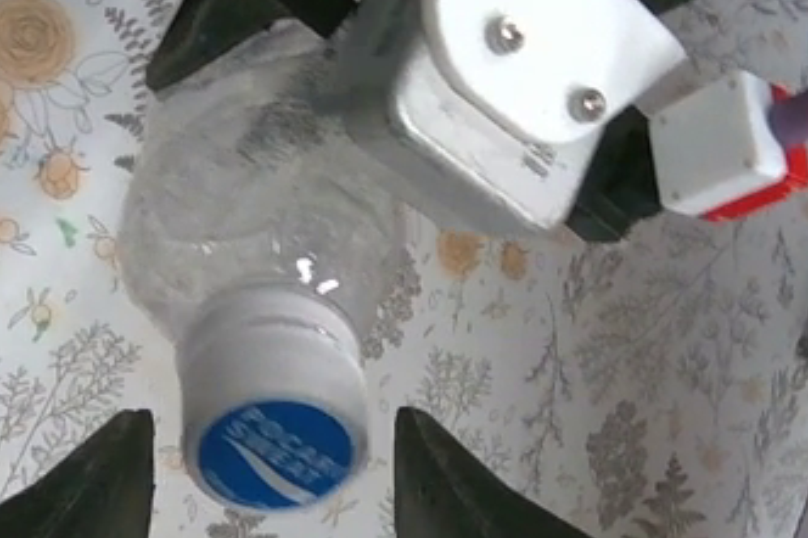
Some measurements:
### Panning which way, left or right, would bring the cap at x=271, y=373 through the centre of the view before it exits?
left

### Zoomed in at the bottom of this image and scrolling up, which of the bottle at x=261, y=237 or the cap at x=271, y=373 comes into view first?
the cap

### To find the bottle at x=261, y=237 in a copy of this photo flipped top-to-bottom, should you look on the right or left?
left

